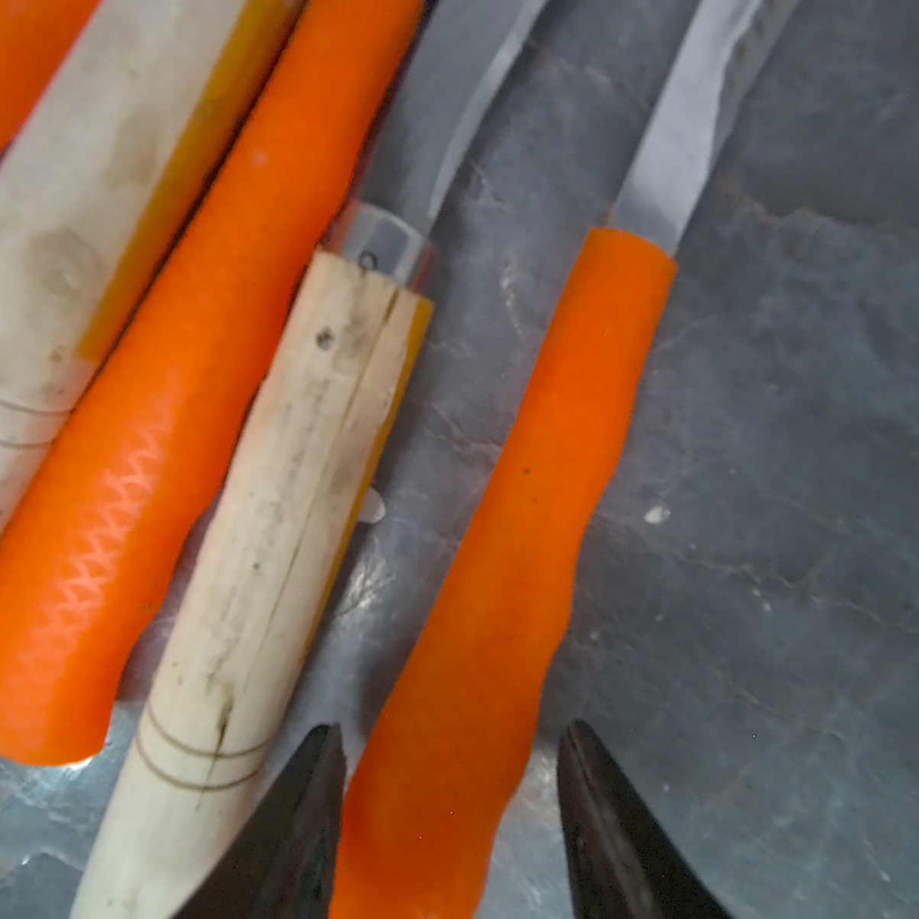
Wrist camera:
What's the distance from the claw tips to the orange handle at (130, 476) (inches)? Looks like 2.9 in.
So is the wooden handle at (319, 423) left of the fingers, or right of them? Easy: left.
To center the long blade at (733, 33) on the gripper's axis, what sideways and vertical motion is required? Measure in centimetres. Shift 4.5 cm right and 10.8 cm up.
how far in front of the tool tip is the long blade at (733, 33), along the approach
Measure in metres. I'd say 0.043 m.
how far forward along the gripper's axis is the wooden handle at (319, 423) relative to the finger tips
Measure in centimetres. I'd say 1.2 cm.
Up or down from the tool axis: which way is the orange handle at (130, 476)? It's up.
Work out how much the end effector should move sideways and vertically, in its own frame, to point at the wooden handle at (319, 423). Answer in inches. Shift 0.9 in left and 2.2 in up.
